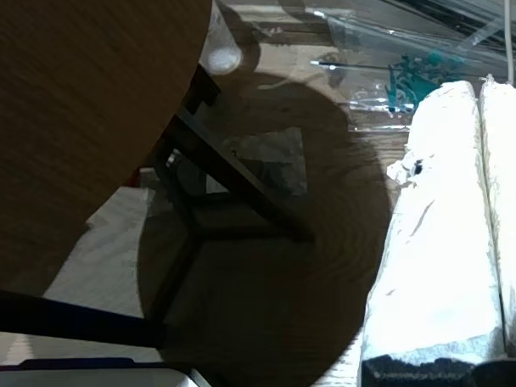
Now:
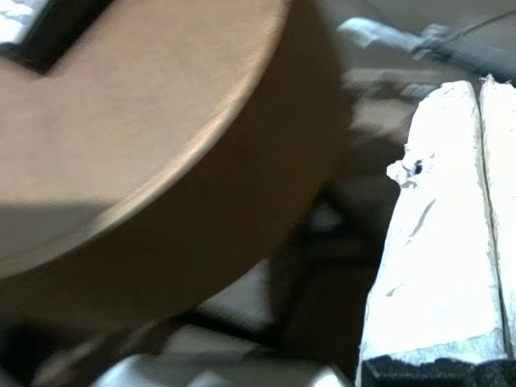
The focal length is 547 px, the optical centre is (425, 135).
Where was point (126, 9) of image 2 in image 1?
out of view
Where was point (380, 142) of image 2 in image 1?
[284, 90]
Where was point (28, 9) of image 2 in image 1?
out of view
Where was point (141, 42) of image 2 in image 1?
out of view
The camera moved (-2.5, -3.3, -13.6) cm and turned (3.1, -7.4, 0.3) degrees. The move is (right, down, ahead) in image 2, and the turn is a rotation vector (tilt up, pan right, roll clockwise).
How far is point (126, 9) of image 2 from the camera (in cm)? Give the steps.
Match in image 1: out of view, so can't triangulate
Depth by eye ≈ 40.2 cm
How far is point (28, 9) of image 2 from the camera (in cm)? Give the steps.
Match in image 1: out of view, so can't triangulate
Depth by eye ≈ 36.8 cm
